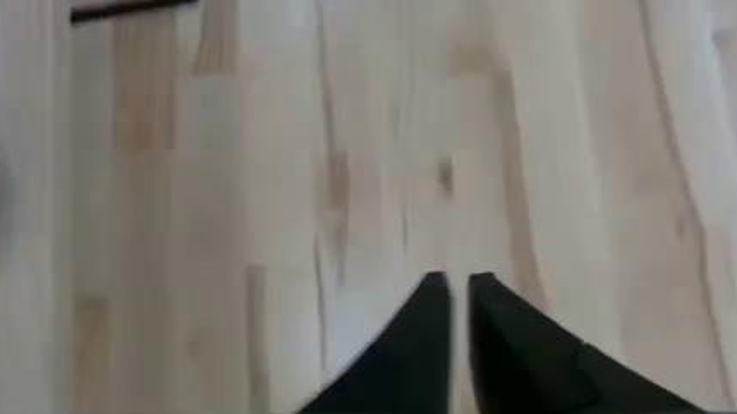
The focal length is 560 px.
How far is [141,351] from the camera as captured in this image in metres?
0.350

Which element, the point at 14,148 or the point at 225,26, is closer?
the point at 14,148

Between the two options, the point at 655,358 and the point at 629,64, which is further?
the point at 629,64

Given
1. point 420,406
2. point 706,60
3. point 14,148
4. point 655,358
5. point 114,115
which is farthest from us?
point 114,115

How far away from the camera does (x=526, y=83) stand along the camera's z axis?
350 millimetres

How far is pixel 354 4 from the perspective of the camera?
0.376 metres

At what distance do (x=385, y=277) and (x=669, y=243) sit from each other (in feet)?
0.561

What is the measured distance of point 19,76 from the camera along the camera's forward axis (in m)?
0.228

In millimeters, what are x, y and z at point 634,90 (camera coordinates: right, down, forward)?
(168, -74, 340)

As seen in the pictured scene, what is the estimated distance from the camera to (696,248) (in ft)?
1.040

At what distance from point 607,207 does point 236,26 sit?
10.55 inches

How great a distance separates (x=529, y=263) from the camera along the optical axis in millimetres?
329

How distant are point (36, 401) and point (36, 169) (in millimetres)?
83

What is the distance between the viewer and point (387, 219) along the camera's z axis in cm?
34.6

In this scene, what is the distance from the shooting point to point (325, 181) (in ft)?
1.166

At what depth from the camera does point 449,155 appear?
1.141 ft

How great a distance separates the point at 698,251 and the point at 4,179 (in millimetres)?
347

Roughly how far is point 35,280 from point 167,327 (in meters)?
0.148

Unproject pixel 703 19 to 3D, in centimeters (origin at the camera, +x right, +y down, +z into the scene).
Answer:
(21.6, -12.1, 34.3)

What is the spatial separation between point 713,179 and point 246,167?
29.0 cm

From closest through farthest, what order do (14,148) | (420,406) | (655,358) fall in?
1. (420,406)
2. (14,148)
3. (655,358)

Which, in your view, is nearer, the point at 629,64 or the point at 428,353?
the point at 428,353

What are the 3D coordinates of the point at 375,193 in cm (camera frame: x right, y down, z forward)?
(0.5, -0.8, 35.0)
